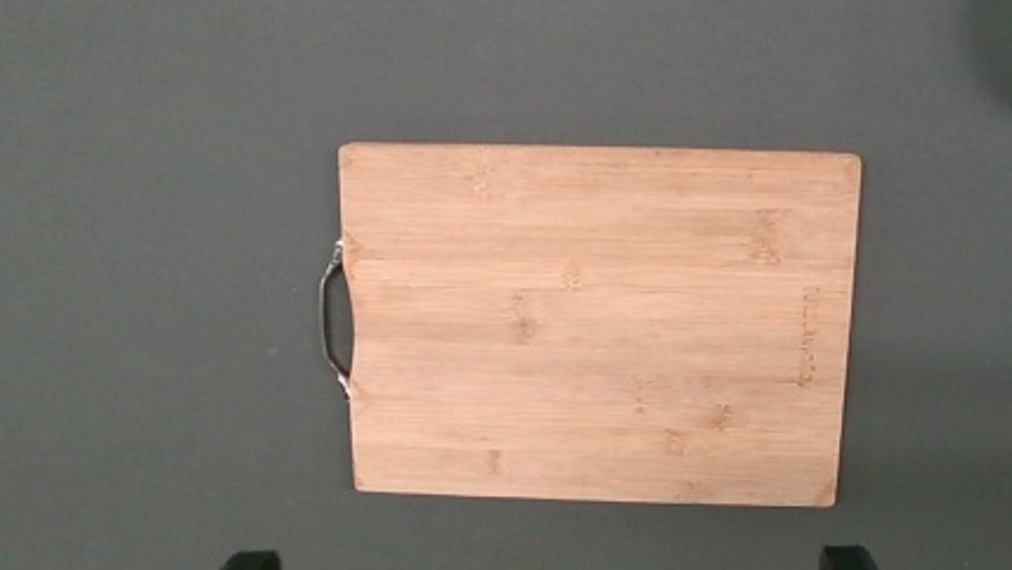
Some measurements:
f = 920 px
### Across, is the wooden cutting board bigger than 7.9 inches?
yes

